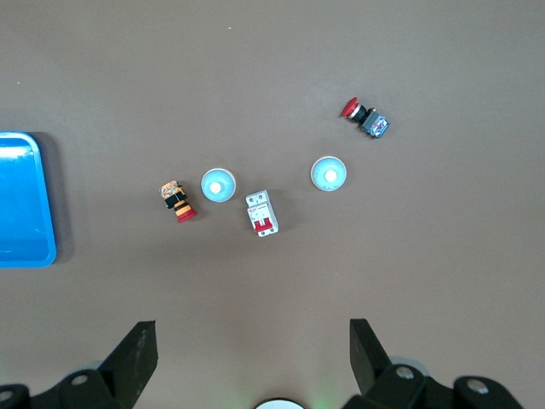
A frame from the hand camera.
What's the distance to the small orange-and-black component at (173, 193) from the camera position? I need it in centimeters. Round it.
60 centimeters

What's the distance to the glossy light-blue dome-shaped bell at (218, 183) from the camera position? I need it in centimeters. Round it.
59 centimeters

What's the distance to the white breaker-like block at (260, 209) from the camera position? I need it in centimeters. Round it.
57 centimeters

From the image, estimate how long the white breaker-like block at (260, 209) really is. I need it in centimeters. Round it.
8 centimeters

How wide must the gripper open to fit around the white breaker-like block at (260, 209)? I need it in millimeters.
43 millimeters

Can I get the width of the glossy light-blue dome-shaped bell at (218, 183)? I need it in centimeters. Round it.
6 centimeters

